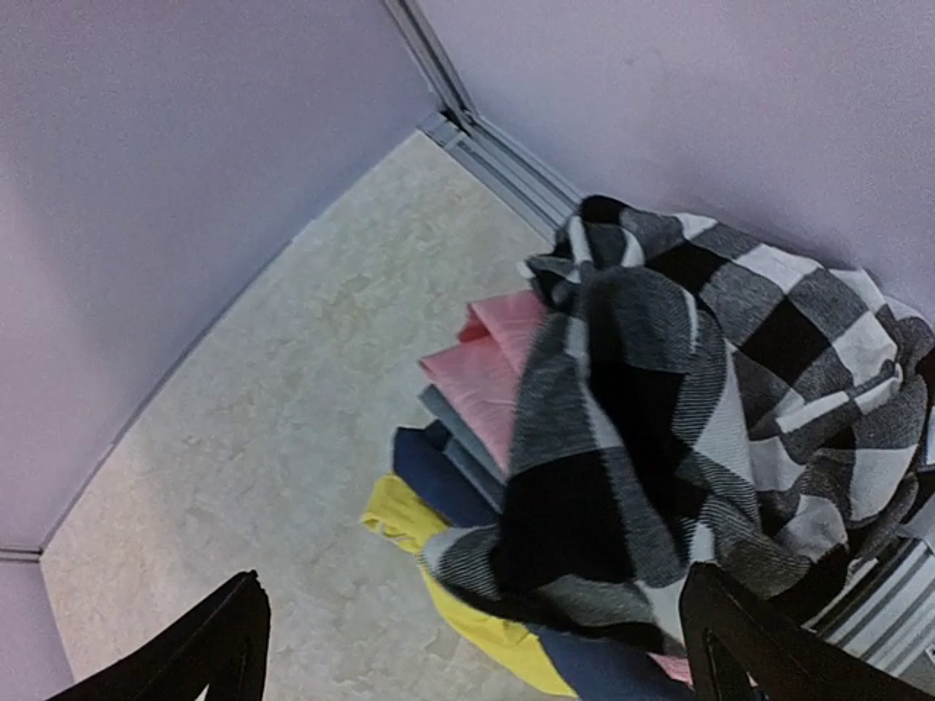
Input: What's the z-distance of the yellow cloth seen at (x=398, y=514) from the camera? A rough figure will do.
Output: 31 cm
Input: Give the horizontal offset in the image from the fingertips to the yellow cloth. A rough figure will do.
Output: Left: 5 cm
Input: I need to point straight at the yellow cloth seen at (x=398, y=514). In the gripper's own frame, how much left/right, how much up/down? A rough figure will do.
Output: Left: 5 cm, down: 14 cm
